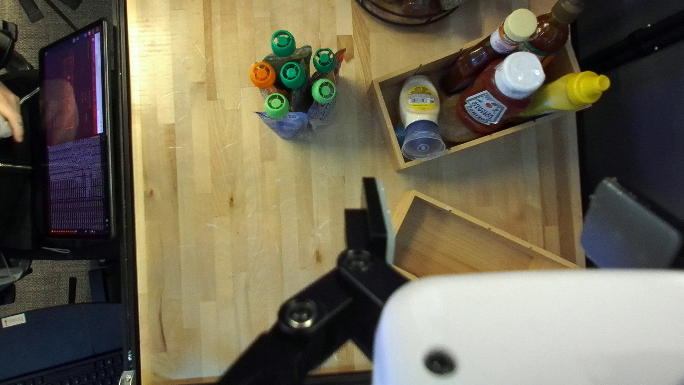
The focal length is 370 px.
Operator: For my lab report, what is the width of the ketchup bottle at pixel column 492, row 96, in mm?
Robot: 72 mm
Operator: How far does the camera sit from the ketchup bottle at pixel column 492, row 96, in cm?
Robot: Depth: 49.4 cm.
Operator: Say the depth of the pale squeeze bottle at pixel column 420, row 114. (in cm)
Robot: The pale squeeze bottle at pixel column 420, row 114 sits about 55.4 cm away.
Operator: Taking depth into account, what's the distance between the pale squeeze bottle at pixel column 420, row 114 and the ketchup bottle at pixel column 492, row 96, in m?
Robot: It comes to 0.101 m.
